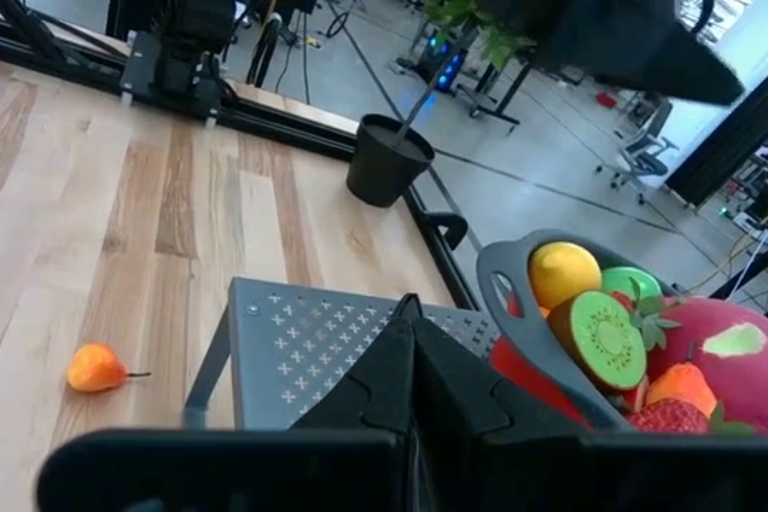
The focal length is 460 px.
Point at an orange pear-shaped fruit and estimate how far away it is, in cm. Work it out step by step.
Position in the image: (97, 371)
Endpoints: (82, 348), (103, 388)
Apparent size = sqrt((103 - 82)**2 + (388 - 348)**2) = 45 px
Physical size ~ 3.1 cm
Distance from the camera = focal length * physical size / apparent size = 460 * 3.1 / 45 = 31.7 cm
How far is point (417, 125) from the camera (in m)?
3.829
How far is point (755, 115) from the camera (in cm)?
452.8
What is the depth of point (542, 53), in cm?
22.5
